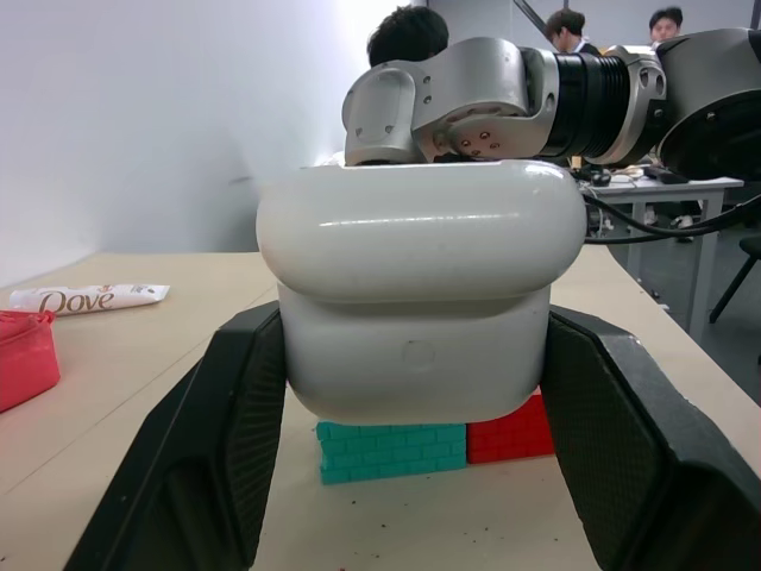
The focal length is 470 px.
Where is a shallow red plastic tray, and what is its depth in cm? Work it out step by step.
Position in the image: (30, 371)
Edge pixels: (29, 313), (29, 399)
Apparent span = 399 − 313 = 86 px
Actual span ≈ 6.7 cm
Depth = focal length × actual span ÷ apparent span = 470 × 6.7 ÷ 86 = 36.6 cm
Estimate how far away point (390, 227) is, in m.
0.073
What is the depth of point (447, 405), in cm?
8.5
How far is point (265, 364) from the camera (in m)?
0.078
